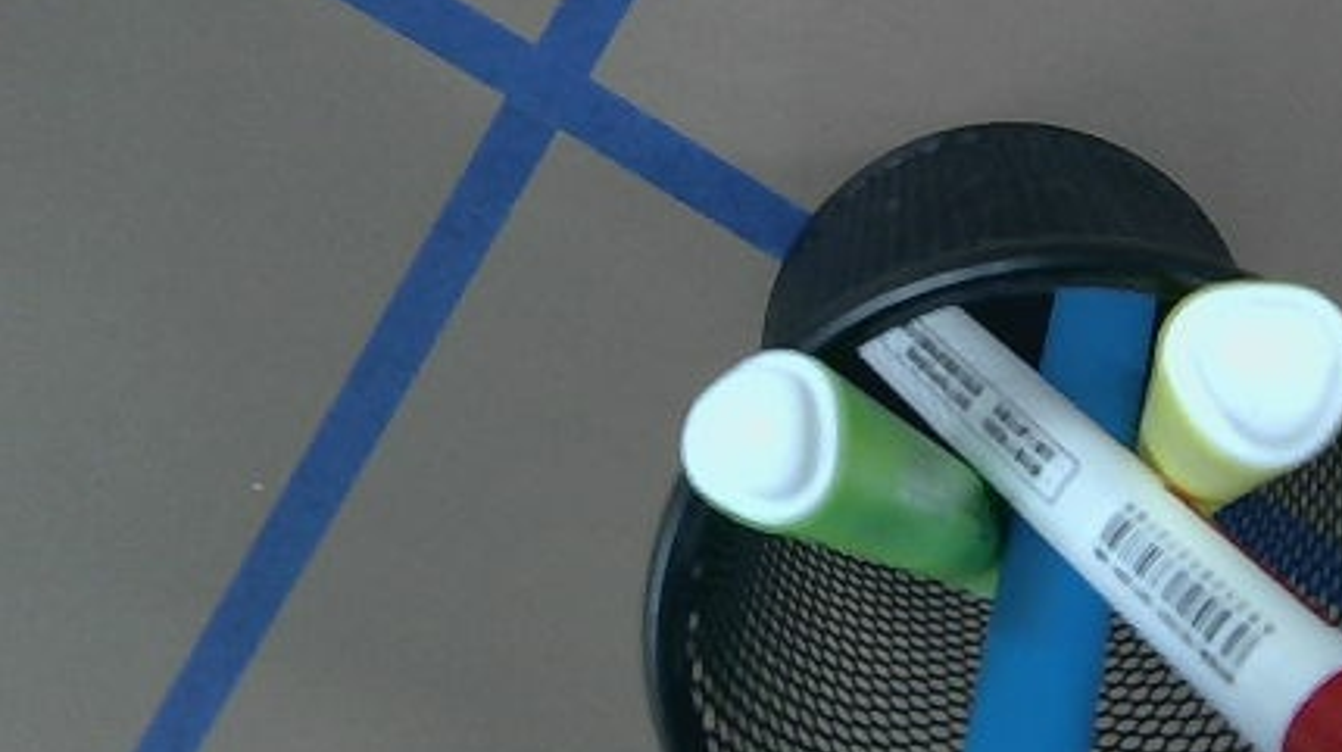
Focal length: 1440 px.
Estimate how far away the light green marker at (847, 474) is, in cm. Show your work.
Physical size ~ 1.4 cm
Edge pixels: (827, 545), (870, 401)
Apparent size = sqrt((870 - 827)**2 + (545 - 401)**2) = 150 px
Distance = focal length * physical size / apparent size = 1440 * 1.4 / 150 = 13.4 cm
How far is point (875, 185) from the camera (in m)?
0.22
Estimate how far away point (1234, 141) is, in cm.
23.2
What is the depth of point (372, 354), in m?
0.25
